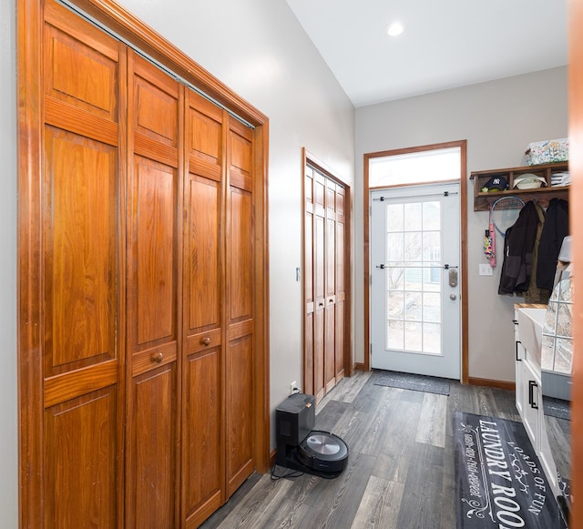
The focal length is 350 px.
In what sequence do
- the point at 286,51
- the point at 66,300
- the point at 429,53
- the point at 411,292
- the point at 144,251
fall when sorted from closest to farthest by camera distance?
the point at 66,300 < the point at 144,251 < the point at 286,51 < the point at 429,53 < the point at 411,292

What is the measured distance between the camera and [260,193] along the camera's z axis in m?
2.09

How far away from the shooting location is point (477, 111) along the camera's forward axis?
3557mm

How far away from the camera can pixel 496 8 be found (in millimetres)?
2520

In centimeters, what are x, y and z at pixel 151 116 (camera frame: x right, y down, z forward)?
(-56, -60, 141)

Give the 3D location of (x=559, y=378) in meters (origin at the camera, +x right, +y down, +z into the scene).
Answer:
(1.05, 0.45, 1.37)

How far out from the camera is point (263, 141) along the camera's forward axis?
2098 millimetres

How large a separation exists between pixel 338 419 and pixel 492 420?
122 centimetres

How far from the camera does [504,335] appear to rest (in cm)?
346

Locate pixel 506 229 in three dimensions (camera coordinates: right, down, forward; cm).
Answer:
(210, -34, 343)

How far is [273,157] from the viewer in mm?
2238

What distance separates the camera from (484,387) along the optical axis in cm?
351

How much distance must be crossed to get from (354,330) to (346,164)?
6.20ft

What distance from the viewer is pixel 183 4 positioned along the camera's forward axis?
1.49 metres

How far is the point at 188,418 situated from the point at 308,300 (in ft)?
4.84

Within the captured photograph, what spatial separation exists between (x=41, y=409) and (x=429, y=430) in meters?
2.55

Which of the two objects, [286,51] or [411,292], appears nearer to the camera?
[286,51]

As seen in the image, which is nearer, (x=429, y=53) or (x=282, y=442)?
(x=282, y=442)

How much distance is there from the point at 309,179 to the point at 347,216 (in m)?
1.10

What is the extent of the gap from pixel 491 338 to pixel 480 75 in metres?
2.60

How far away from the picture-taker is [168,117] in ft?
4.90

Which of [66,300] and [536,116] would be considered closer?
[66,300]

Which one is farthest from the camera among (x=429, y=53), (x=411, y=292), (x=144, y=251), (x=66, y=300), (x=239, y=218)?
(x=411, y=292)
